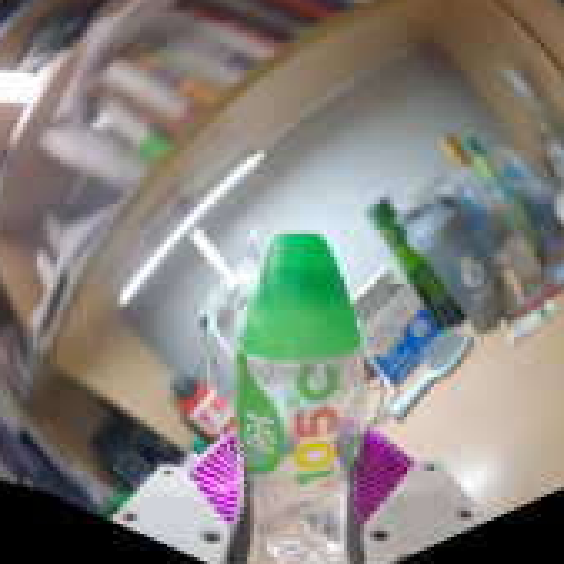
Input: Tell me whether point (528, 261) is closer to the camera than point (85, 365). Write 1 for yes and 0 for no.
Output: 1
Input: Say the depth of point (442, 458). Give it in centimetres. Number only.
Output: 25.1
Input: Estimate depth: point (108, 305). Give it in centimetres. Number only.
Output: 51.8
Input: Tell me: point (231, 151) or point (282, 158), which is nearer the camera?
Output: point (231, 151)
Input: From the camera, how far is point (358, 98)? Give it in centimetres. Number only.
Output: 56.2
